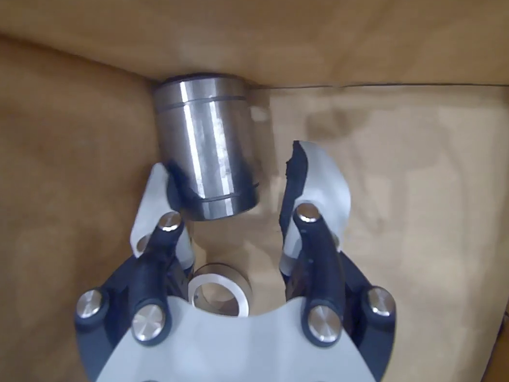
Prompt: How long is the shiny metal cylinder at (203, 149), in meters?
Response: About 0.067 m.

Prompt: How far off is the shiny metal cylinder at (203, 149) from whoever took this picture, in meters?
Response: About 0.107 m.

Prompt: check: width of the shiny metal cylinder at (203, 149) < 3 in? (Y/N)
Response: Y.

